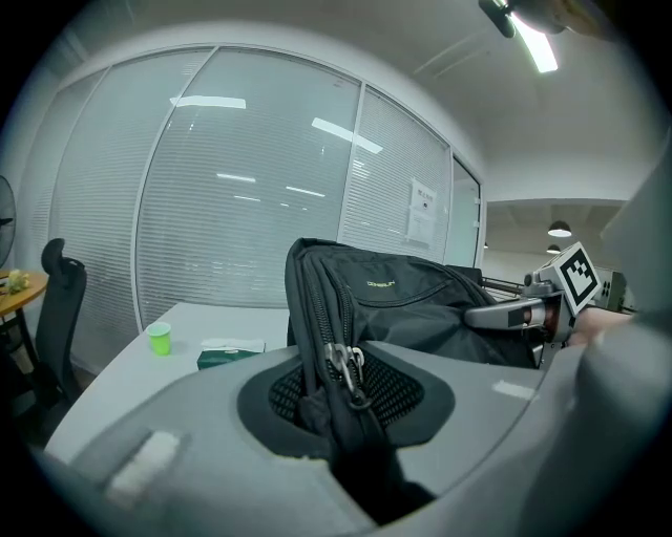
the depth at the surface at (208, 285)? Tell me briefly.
That's 63.7 cm.
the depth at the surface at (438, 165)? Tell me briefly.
That's 117.7 cm.
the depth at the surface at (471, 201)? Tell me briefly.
That's 165.8 cm.
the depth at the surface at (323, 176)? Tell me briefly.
That's 79.1 cm.
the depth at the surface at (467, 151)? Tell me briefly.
That's 137.9 cm.
